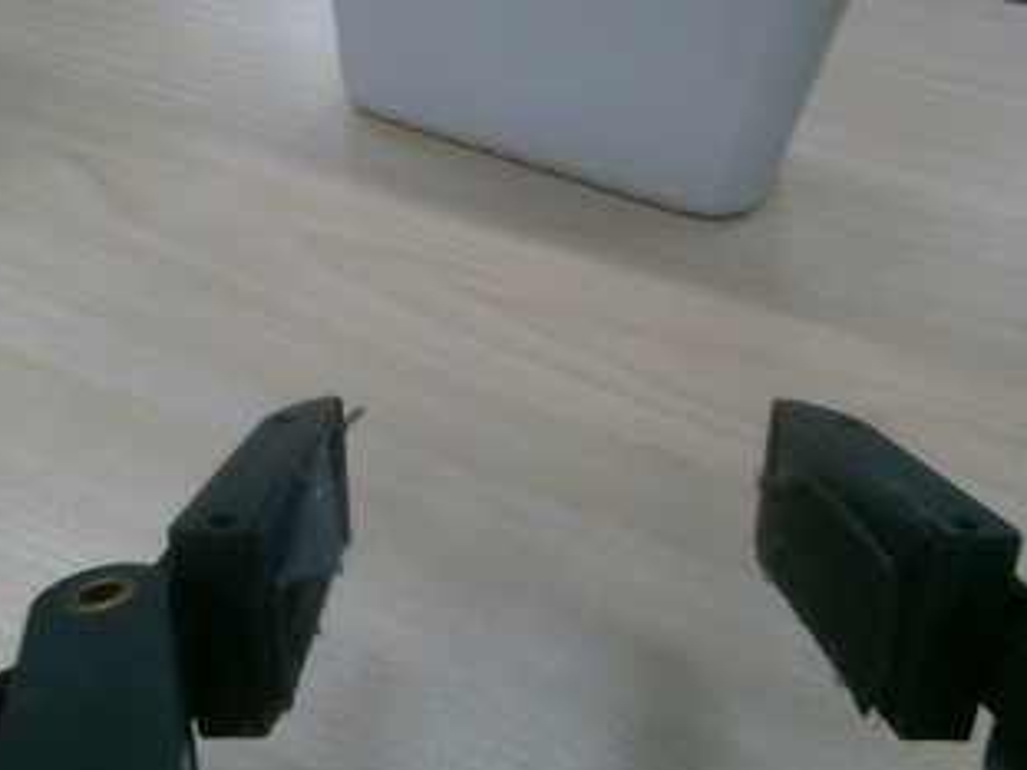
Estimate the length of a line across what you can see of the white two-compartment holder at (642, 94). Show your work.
Actual span: about 13.5 cm
Edge pixels: (364, 107), (800, 107)
Apparent span = 800 - 364 = 436 px
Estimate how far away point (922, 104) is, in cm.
27.7
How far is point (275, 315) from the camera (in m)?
0.176
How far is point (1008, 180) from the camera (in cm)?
24.1
